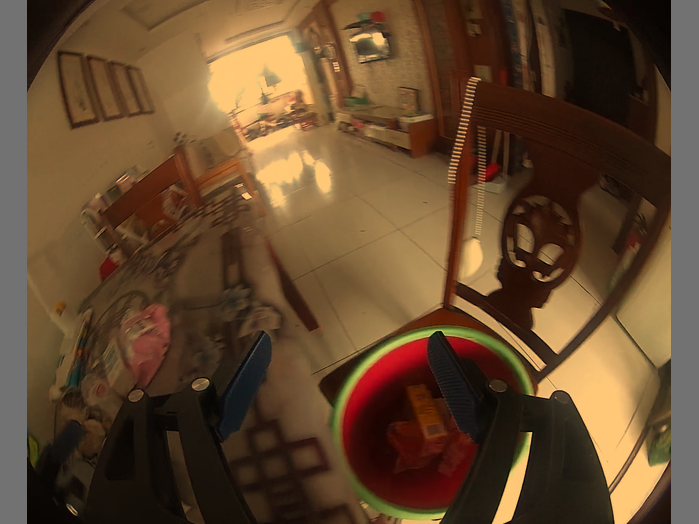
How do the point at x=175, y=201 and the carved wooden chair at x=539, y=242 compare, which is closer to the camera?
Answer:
the carved wooden chair at x=539, y=242
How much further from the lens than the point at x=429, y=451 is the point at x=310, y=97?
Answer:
360.7 cm
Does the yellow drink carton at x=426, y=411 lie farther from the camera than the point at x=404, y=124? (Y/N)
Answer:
N
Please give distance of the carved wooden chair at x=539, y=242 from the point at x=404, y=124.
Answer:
222.0 cm
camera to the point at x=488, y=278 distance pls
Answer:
111.2 cm
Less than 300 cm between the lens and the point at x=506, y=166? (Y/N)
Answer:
Y
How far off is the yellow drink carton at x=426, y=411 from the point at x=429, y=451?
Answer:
6.9 cm
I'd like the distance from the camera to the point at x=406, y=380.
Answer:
36.5 cm
